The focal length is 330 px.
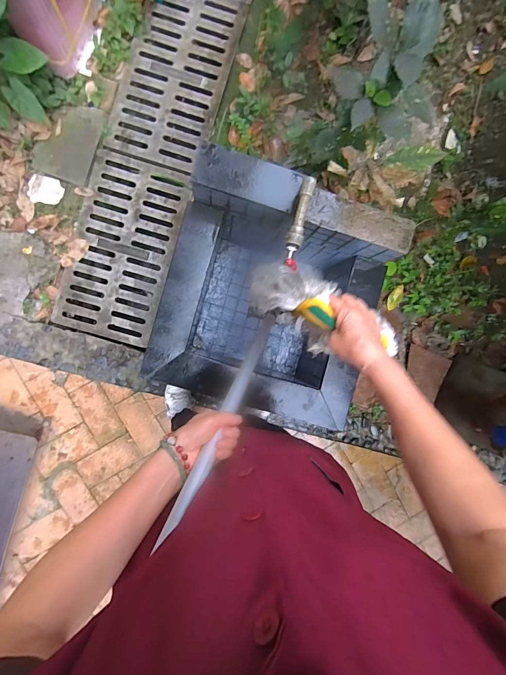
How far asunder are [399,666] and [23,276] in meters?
1.439

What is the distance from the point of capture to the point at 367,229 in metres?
0.888

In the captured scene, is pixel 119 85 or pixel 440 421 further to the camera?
pixel 119 85

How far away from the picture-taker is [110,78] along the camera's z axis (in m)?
1.222

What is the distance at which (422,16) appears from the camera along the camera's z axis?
71.9 cm

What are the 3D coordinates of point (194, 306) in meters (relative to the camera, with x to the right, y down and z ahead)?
(-0.173, -0.092, 0.993)

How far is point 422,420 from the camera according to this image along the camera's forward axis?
385 millimetres

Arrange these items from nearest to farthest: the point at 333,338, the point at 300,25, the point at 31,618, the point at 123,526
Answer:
the point at 31,618
the point at 123,526
the point at 333,338
the point at 300,25

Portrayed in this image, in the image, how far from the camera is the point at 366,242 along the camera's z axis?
36.02 inches

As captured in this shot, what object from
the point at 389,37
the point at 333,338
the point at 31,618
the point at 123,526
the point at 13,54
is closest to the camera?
the point at 31,618

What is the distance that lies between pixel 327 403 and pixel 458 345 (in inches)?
29.25

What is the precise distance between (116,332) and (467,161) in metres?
1.559

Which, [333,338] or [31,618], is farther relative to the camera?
[333,338]

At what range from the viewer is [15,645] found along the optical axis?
287 millimetres

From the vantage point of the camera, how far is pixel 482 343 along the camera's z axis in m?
1.402

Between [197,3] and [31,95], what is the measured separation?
27.94 inches

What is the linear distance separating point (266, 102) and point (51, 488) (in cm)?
165.2

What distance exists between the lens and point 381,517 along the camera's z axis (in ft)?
4.453

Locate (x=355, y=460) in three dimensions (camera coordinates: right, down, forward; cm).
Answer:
(43.5, 52.4, 141.5)

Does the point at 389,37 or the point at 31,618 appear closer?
the point at 31,618

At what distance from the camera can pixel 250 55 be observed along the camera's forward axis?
126.1 centimetres

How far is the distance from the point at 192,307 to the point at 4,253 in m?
0.768

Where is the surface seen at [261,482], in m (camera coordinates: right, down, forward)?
(0.008, 0.149, 0.344)
